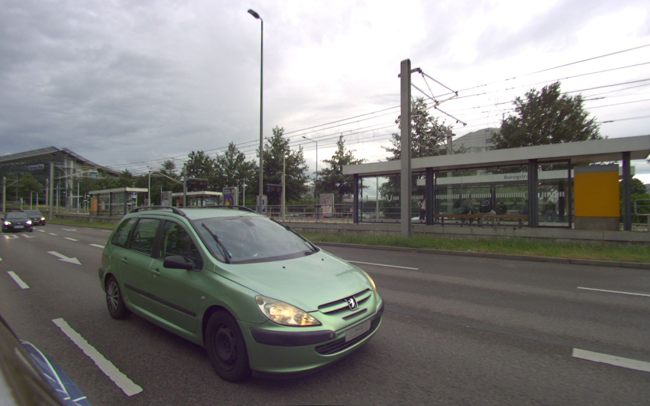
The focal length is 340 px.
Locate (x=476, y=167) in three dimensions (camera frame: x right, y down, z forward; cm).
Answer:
(579, -122, 1253)

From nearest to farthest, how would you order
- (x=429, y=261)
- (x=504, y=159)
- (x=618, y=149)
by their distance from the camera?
(x=429, y=261) < (x=618, y=149) < (x=504, y=159)

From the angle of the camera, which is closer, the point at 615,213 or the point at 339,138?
the point at 615,213

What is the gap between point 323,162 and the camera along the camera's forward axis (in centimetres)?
4711

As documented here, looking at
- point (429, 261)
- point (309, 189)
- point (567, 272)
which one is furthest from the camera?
point (309, 189)

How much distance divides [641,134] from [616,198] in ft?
6.02

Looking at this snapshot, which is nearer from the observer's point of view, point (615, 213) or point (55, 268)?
point (55, 268)

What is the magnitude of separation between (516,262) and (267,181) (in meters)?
42.4

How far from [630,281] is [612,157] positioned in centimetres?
675

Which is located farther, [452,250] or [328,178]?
[328,178]

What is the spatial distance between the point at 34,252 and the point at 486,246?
16875mm

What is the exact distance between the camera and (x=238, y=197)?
2188 centimetres

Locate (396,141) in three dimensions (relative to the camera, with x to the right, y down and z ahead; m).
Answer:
(9.34, -7.15, 41.09)

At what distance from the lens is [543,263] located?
28.1 feet

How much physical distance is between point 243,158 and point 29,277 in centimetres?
5227

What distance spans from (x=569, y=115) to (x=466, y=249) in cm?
2849

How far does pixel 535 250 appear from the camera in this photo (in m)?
9.77

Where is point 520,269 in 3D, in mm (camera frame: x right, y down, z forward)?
(4682, 1527, 7903)

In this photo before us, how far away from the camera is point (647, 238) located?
948cm

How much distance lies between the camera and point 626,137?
9.80 m

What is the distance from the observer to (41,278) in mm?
7809

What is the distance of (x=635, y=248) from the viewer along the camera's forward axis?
9.03 meters

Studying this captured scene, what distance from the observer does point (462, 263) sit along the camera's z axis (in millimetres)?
8615
